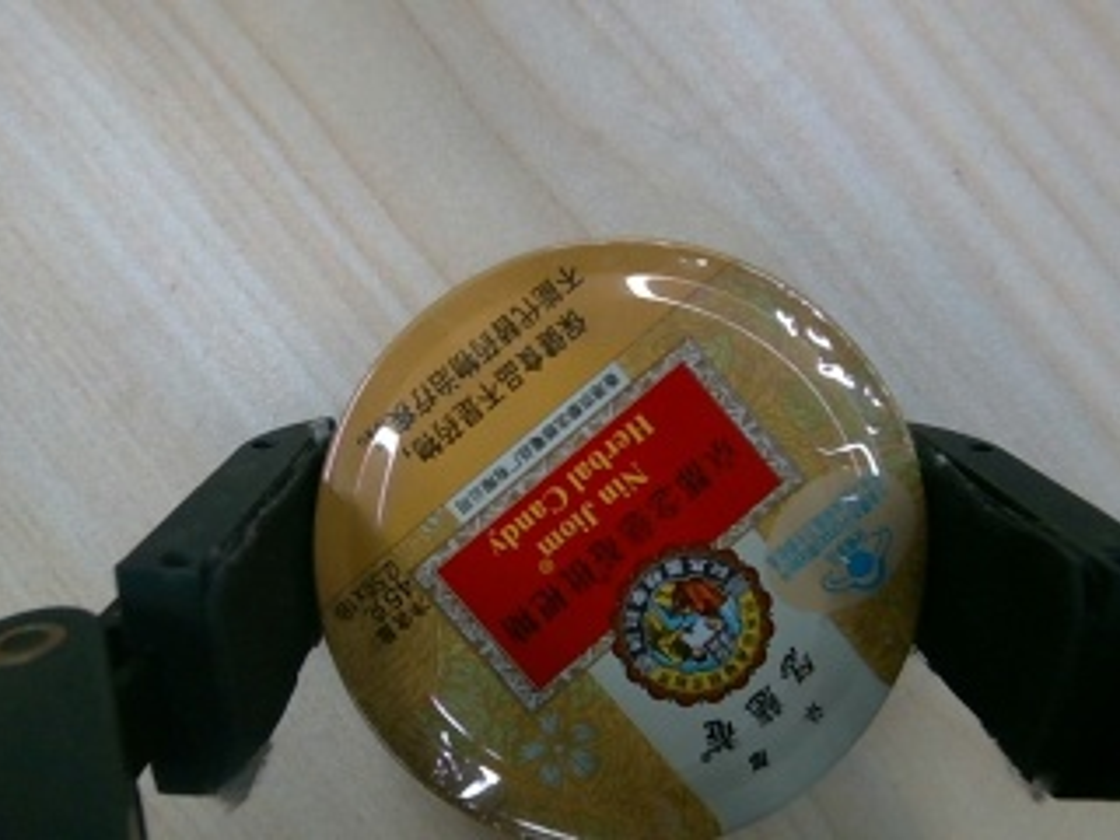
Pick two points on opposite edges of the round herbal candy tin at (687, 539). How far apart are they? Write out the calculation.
Actual span ≈ 6.2 cm
Edge pixels: (320, 539), (922, 539)
Span in the image = 922 − 320 = 602 px
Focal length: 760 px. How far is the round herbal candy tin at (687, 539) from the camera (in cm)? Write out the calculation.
Distance from the camera = focal length × actual span / span in the image = 760 × 6.2 / 602 = 7.8 cm
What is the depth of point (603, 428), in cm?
7.6
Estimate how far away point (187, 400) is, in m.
0.107
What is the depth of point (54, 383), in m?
0.106
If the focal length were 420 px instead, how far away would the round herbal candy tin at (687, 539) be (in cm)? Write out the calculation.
Distance from the camera = focal length × actual span / span in the image = 420 × 6.2 / 602 = 4.3 cm
